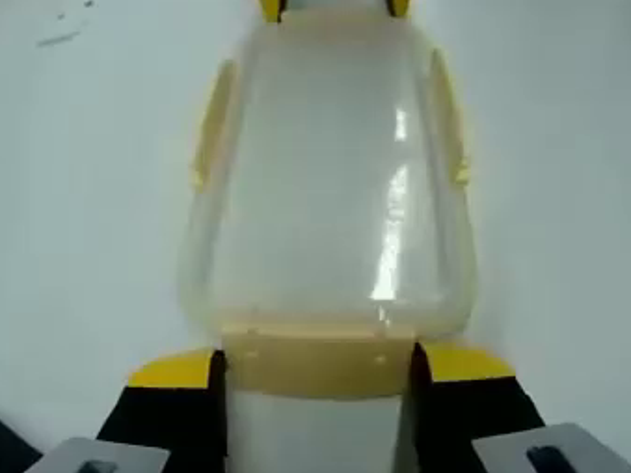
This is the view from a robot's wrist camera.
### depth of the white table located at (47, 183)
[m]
0.189 m

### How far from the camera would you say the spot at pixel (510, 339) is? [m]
0.131 m

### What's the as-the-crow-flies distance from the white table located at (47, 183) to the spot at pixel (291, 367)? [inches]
6.9 in

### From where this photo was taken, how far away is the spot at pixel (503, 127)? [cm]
17.3 cm

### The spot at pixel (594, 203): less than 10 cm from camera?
no

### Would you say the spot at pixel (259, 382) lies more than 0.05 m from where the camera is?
yes

